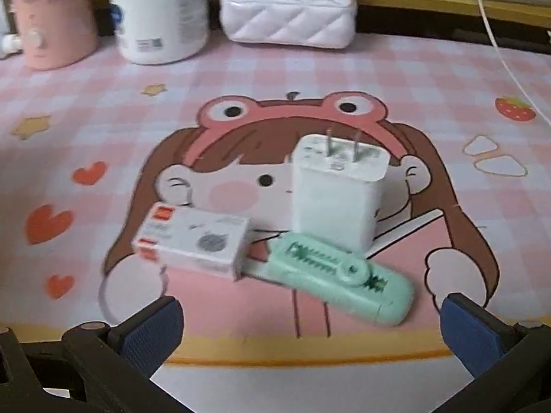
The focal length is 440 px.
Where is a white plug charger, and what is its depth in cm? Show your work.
Pixel: (337, 194)
Opposite edges: (291, 184), (380, 202)
Span in the image = √((380 − 291)² + (202 − 184)²) = 91 px
Real span ≈ 4.3 cm
Depth = focal length × real span ÷ span in the image = 440 × 4.3 ÷ 91 = 20.8 cm
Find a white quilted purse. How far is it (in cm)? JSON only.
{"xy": [289, 6], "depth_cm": 36.5}
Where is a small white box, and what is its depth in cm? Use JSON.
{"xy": [192, 240], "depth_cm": 20.8}
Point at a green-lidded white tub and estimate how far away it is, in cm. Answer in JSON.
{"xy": [156, 2], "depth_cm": 33.6}
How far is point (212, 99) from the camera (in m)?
0.33
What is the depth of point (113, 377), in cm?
7.2
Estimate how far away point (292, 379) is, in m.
0.17
